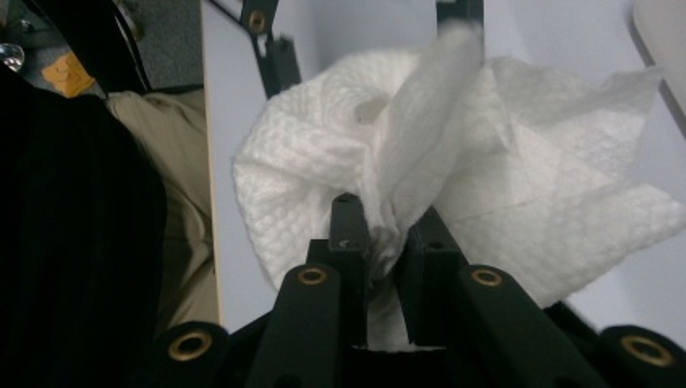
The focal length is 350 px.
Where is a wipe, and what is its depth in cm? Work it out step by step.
Position in the image: (324, 162)
Endpoints: (241, 146), (627, 172)
Size in pixels = sqrt((627 - 241)**2 + (172 - 146)**2) = 387 px
Physical size ~ 11.6 cm
Depth = focal length * physical size / size in pixels = 350 * 11.6 / 387 = 10.5 cm
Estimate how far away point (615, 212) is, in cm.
9.7
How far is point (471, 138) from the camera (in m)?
0.106
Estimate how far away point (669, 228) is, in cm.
9.4
